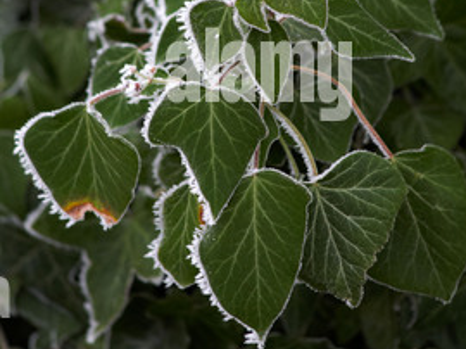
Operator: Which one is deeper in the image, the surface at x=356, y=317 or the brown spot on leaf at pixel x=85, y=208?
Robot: surface at x=356, y=317
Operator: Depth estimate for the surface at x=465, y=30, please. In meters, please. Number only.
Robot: 0.566
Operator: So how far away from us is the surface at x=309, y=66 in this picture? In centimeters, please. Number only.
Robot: 49.3
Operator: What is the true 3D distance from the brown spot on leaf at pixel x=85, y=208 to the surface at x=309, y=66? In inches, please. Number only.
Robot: 3.9
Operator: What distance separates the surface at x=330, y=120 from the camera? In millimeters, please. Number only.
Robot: 489
